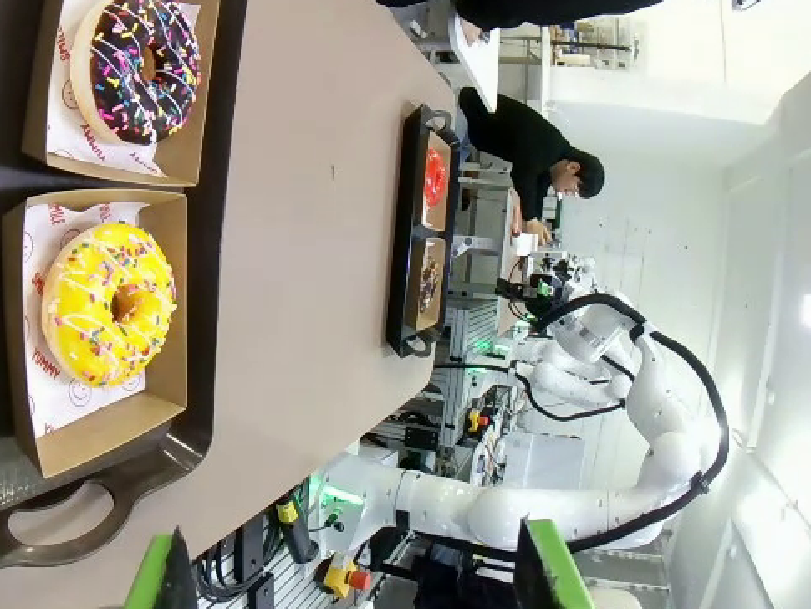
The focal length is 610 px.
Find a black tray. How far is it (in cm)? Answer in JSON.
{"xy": [405, 338], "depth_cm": 92.5}
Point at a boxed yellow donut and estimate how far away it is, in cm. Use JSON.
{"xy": [86, 397], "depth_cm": 34.0}
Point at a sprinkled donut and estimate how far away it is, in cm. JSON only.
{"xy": [137, 46], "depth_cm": 28.4}
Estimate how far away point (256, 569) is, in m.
0.907
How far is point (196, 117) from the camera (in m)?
0.367
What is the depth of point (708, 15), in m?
3.668
